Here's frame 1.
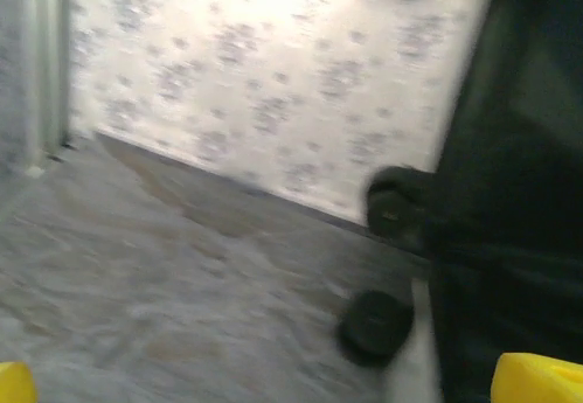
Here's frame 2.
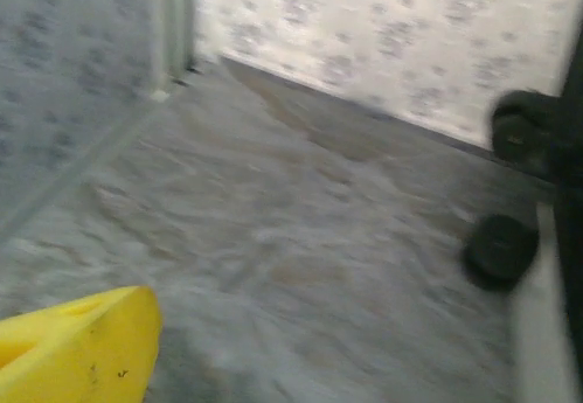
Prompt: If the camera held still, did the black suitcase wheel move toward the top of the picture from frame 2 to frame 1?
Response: no

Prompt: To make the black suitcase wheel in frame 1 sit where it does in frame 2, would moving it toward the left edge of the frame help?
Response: no

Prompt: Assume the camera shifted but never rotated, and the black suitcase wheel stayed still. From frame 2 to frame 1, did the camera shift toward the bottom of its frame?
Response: no

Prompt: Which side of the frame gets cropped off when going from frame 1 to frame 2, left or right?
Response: right

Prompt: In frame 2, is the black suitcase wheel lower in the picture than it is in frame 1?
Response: no

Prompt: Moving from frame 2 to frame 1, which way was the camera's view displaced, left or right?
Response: right

